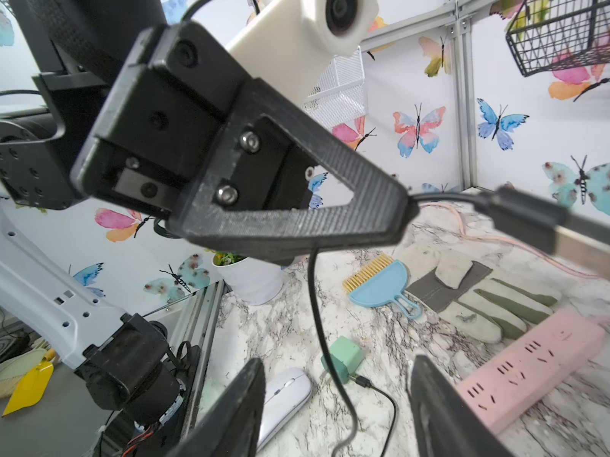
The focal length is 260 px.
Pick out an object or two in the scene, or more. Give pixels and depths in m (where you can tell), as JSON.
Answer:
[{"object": "green charger", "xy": [342, 358], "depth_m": 0.346}, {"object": "black cable", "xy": [313, 300]}]

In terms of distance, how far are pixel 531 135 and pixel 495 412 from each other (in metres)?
0.51

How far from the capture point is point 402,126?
63.0cm

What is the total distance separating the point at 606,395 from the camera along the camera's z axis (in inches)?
8.87

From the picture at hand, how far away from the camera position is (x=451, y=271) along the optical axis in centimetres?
42.1

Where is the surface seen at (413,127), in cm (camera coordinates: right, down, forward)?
(28.3, -24.4, 63.3)

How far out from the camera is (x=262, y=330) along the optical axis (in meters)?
0.49

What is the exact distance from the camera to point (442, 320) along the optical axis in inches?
14.21

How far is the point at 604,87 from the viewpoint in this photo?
1.138 ft

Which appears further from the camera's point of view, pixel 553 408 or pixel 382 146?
pixel 382 146

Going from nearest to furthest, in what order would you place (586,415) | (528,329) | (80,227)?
1. (586,415)
2. (528,329)
3. (80,227)

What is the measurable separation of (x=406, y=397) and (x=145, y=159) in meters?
0.34

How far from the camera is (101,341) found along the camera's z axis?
0.34 metres

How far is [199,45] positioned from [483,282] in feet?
1.48

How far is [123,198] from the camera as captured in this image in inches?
3.83

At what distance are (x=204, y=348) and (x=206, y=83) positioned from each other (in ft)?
1.66

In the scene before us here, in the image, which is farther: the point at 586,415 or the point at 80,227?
the point at 80,227

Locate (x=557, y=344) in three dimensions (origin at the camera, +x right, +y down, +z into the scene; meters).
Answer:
(0.276, 0.119, 0.252)
